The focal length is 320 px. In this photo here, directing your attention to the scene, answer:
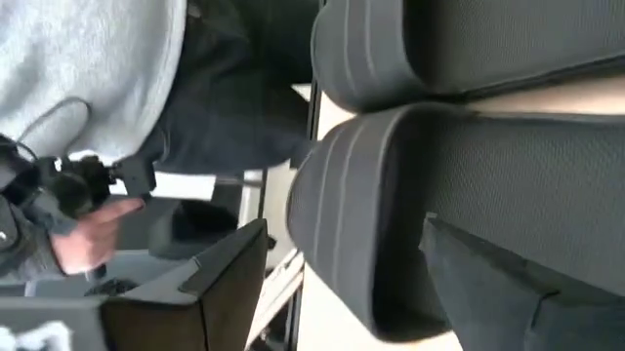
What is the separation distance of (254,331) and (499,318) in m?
0.227

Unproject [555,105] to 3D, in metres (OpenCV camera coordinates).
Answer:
(0.113, -0.034, 0.146)

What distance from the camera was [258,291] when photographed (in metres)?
0.094

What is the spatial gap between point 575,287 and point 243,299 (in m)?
0.072

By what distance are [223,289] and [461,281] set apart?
60mm

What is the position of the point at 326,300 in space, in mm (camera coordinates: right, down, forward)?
(11, 104, 265)

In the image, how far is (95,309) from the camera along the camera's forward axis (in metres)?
0.034

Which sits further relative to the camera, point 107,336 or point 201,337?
point 201,337

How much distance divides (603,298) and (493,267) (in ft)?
0.060

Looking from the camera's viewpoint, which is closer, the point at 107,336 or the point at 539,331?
the point at 107,336

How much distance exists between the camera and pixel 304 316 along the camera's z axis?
0.283 metres

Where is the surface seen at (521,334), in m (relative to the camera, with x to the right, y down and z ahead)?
(0.041, 0.031, 0.062)

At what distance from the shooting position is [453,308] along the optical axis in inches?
3.37

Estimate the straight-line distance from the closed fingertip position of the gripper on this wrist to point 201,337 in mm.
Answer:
61

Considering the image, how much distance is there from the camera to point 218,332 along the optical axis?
6.5 cm

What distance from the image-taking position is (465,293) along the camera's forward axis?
0.080 m

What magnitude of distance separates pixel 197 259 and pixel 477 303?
0.220ft

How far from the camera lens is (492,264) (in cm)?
7.0

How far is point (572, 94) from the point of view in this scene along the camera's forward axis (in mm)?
141

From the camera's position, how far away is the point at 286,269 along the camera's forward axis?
0.870ft

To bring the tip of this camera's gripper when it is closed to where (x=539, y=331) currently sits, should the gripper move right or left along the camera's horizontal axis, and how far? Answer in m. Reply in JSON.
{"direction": "right", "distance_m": 0.031}

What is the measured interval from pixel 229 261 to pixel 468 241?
2.43 inches

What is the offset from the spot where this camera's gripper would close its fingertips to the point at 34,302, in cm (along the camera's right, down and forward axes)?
(-4.1, -0.5, -7.6)

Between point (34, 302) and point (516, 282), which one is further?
point (516, 282)
